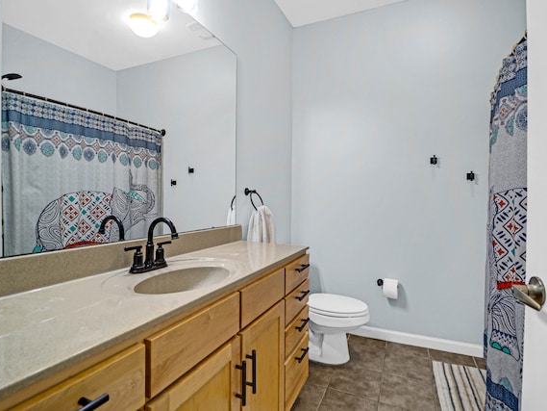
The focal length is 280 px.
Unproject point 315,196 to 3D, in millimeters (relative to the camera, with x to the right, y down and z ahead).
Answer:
(388, -78, 2554)

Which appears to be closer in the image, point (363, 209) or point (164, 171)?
point (164, 171)

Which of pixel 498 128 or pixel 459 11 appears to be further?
pixel 459 11

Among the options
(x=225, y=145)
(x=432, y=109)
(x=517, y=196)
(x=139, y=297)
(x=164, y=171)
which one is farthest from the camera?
(x=432, y=109)

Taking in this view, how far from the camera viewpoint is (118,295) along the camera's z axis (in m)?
0.83

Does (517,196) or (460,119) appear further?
(460,119)

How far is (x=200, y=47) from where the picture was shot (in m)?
1.59

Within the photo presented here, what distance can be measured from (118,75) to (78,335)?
3.31 ft

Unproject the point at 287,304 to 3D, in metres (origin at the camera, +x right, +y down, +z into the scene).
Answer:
(0.07, 0.49, 1.38)

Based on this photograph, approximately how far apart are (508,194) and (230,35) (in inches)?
69.6

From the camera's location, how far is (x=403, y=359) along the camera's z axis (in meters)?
2.01

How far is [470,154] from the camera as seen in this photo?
2.00 metres

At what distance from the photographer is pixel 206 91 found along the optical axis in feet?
5.44

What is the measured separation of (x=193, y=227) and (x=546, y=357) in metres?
1.42

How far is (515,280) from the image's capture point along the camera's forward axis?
111 cm

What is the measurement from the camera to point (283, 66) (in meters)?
2.49

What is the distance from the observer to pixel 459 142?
2041 millimetres

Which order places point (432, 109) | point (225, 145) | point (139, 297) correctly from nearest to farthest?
point (139, 297), point (225, 145), point (432, 109)

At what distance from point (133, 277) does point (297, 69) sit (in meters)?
2.33

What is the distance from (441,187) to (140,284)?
2.10 metres

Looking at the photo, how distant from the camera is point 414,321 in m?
2.20

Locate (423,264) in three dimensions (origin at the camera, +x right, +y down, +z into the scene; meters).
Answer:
(1.18, 0.46, 2.16)

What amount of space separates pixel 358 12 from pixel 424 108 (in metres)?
1.01
